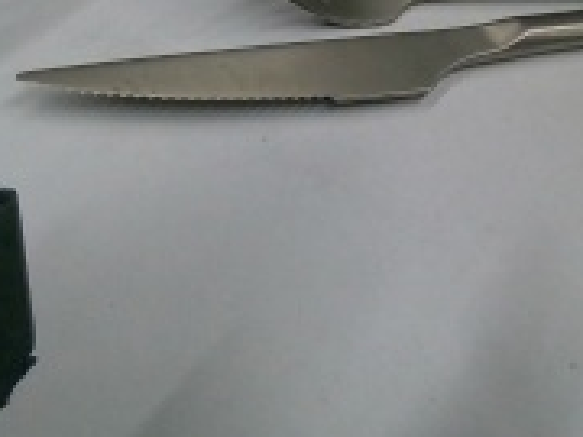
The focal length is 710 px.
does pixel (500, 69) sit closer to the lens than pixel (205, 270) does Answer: no
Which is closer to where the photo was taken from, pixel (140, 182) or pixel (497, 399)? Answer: pixel (497, 399)
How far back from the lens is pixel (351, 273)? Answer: 14.7 cm
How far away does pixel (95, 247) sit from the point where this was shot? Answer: 14.4 cm
